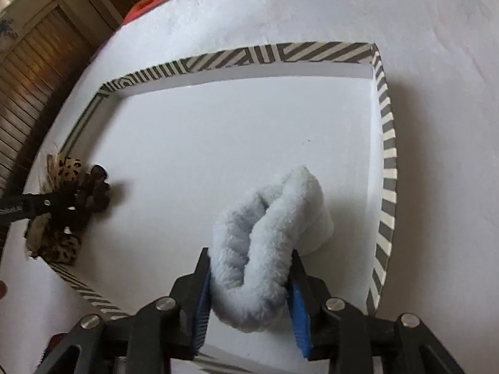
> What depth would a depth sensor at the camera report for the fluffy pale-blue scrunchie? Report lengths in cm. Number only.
9.6
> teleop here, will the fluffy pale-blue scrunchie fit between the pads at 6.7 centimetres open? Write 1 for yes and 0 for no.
1
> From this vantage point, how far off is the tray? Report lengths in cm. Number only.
11.9
